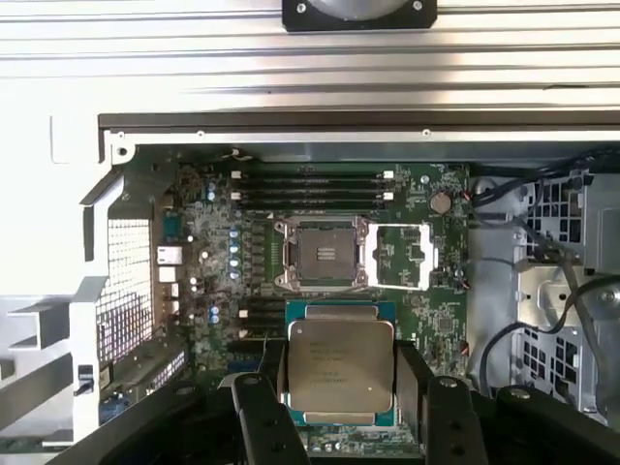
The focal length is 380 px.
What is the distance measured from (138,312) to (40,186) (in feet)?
0.683

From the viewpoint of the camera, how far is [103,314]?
0.862 feet

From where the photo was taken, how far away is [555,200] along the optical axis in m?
0.346

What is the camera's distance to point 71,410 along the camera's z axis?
0.418 metres

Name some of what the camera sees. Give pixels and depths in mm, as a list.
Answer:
- cpu (341,366): 157 mm

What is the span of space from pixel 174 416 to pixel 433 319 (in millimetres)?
339

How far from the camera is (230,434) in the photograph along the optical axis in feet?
0.344

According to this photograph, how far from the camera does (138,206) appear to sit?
0.318 meters

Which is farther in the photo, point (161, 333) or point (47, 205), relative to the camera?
point (47, 205)

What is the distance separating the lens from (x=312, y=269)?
0.387 meters

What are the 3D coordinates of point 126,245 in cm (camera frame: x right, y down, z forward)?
(-14.9, 0.7, 30.9)

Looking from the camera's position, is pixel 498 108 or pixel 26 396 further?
pixel 26 396

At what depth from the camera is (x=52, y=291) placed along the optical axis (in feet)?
1.367

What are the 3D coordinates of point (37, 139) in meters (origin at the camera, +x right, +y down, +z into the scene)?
(-0.171, -0.061, 0.236)

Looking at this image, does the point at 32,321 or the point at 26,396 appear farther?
the point at 32,321

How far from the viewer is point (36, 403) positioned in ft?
1.139

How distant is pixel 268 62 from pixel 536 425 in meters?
0.273

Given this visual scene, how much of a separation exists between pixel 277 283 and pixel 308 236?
0.057 m
